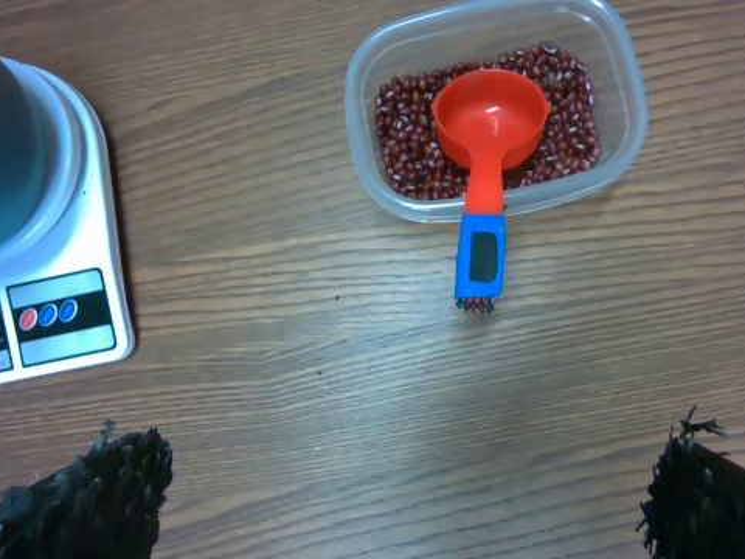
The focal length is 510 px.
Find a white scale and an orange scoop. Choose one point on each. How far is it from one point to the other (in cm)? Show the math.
White scale: pixel (25, 311), depth: about 33.3 cm
Orange scoop: pixel (491, 107), depth: about 31.7 cm
Difference in the image plane: about 33.4 cm
Depth difference = 33.3 - 31.7 = 1.6 cm
Straight-line distance = sqrt(difference in the image plane^2 + depth difference^2) = sqrt(33.4^2 + 1.6^2) = 33.4 cm
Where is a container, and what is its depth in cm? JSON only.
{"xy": [474, 30], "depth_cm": 29.1}
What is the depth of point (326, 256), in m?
0.344
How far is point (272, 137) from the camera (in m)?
0.356
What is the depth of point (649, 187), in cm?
33.3
